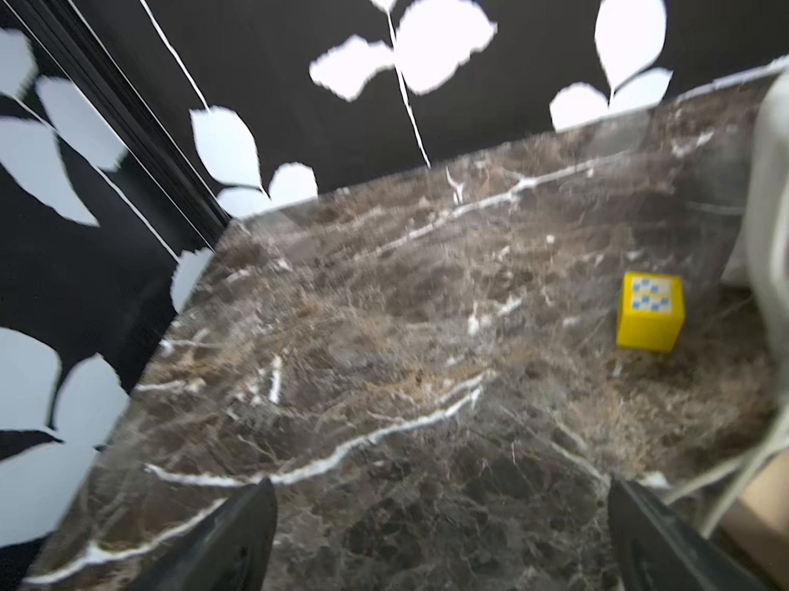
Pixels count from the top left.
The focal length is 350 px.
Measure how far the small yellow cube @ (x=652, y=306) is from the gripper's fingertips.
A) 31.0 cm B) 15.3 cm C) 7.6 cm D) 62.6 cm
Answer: B
